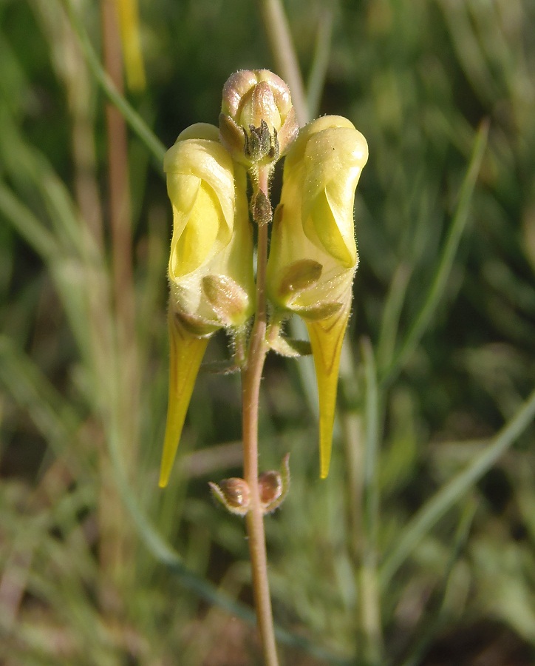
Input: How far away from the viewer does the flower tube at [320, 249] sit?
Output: 0.082 m.
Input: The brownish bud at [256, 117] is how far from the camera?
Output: 0.076 m.
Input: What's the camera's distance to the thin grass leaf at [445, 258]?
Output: 0.095 m.
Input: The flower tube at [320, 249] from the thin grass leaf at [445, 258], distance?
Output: 0.018 m.
